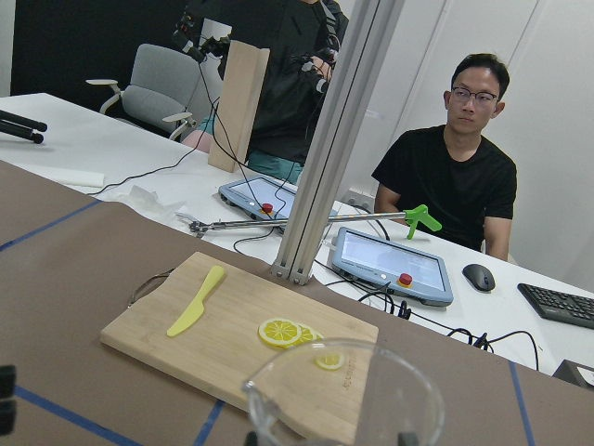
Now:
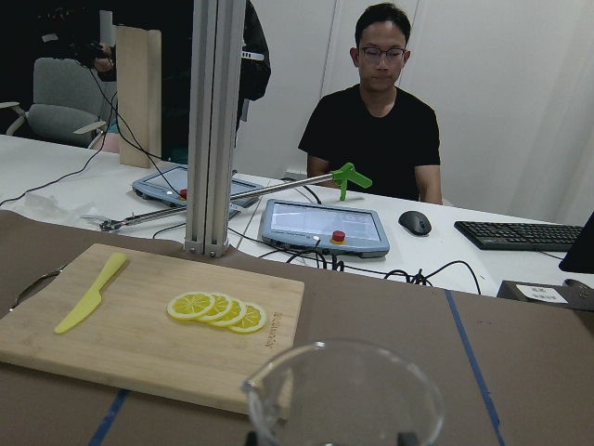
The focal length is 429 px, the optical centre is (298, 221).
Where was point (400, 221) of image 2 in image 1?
[464, 272]
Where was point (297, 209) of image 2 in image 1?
[367, 242]
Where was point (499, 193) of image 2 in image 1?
[562, 253]
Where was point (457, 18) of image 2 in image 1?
[553, 70]
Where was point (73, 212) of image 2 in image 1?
[168, 208]
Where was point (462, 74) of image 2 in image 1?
[547, 127]
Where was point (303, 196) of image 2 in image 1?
[371, 228]
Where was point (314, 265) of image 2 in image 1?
[382, 306]
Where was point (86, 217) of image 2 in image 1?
[178, 215]
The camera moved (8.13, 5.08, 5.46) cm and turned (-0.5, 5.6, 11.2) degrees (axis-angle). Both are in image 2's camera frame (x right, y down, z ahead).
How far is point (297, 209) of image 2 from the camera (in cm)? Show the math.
Same point in image 1: (367, 242)
Lens distortion: small
Corrected for the turn = (367, 242) rotated by (0.5, -5.6, -11.2) degrees = (327, 228)
Parallax in x = 327 - 297 = 30 px
Pixels from centre = 327 - 298 = 29 px
Depth = (focal length * move right - pixels from centre * move ahead) / parallax = (429 * 8.13 - 29 * 5.46) / 30 = (3487.77 - 158.34) / 30 = 3329.43 / 30 = 111.0 cm
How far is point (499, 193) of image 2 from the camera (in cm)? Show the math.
Same point in image 1: (562, 253)
Lens distortion: small
Corrected for the turn = (562, 253) rotated by (0.5, -5.6, -11.2) degrees = (508, 202)
Parallax in x = 508 - 499 = 9 px, too small to triangulate
Depth: about 263.0 cm
